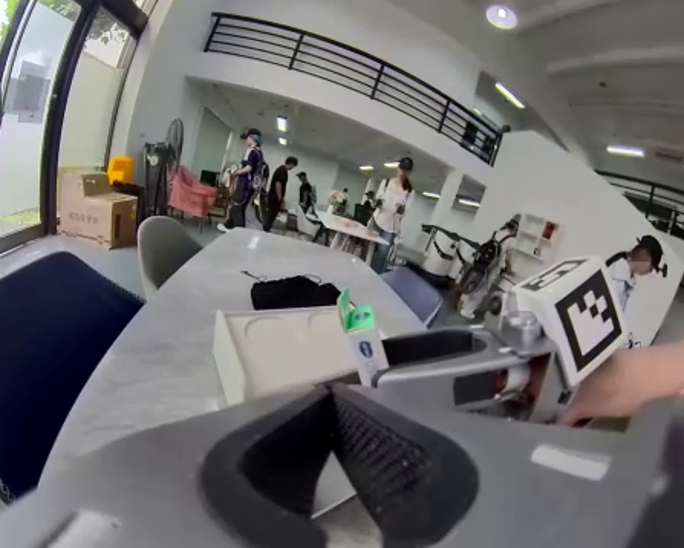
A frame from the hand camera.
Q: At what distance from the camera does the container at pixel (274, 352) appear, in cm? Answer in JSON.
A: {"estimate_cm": 27}
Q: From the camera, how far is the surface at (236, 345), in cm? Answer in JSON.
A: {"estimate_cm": 25}
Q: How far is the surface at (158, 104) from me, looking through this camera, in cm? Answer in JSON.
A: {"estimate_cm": 209}
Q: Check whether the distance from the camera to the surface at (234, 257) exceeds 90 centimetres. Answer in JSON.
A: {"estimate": false}
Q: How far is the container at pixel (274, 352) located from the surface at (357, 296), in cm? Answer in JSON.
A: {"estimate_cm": 45}
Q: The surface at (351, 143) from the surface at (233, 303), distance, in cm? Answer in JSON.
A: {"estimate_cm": 477}
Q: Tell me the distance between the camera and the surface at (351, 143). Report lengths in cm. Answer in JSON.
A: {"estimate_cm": 434}
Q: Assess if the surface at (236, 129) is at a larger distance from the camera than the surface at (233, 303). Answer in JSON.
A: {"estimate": true}
